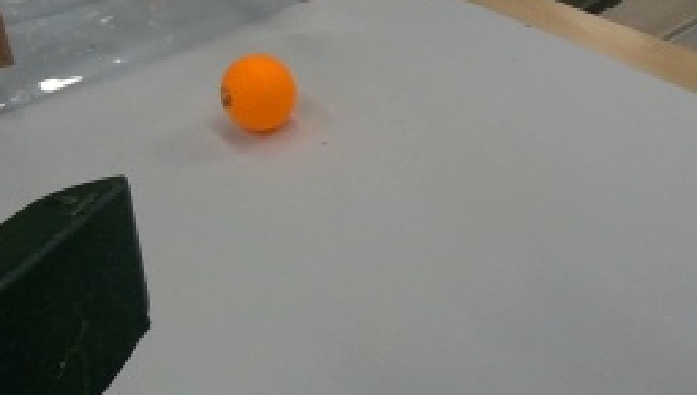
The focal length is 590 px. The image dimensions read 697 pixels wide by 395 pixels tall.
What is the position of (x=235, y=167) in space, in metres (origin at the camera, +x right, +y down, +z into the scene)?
(-0.057, -0.015, 0.309)

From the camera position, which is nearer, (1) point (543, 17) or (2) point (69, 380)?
(2) point (69, 380)

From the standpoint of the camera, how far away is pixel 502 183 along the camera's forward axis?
0.294m

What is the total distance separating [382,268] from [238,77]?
13.1cm

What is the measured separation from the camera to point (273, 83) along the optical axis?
1.027ft

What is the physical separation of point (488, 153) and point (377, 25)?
16.5 centimetres

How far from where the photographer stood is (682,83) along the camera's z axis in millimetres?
401

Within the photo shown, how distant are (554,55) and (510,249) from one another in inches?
7.54

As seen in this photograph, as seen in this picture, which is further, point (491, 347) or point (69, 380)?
point (491, 347)

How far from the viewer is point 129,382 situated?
21.7 cm

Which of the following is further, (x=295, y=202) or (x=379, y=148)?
(x=379, y=148)

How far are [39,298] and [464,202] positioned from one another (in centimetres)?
23.6

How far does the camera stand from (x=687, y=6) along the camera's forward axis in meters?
2.011

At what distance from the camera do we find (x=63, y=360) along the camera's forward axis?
7.1 centimetres

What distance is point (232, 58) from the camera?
15.69 inches

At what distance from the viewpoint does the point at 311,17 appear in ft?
1.459

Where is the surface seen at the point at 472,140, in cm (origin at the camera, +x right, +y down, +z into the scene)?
(6.9, -3.2, 32.3)

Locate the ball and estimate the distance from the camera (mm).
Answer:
(260, 93), 311 mm
